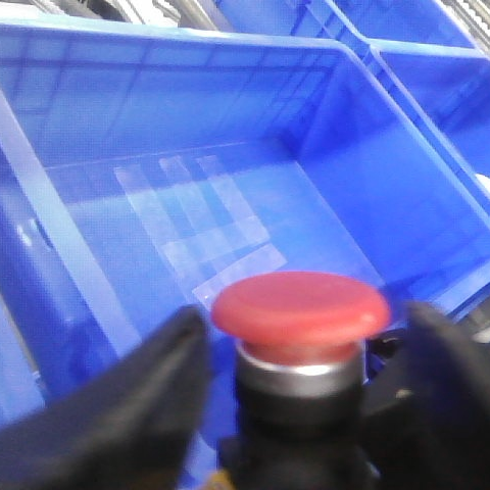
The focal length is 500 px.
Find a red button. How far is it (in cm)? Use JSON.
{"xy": [306, 310], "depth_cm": 10.5}
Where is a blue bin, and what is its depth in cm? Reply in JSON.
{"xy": [433, 28], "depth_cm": 92.2}
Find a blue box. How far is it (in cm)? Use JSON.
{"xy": [453, 89], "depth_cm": 87.9}
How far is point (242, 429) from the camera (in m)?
0.112
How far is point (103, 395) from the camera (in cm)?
8.3
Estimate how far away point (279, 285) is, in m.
0.118
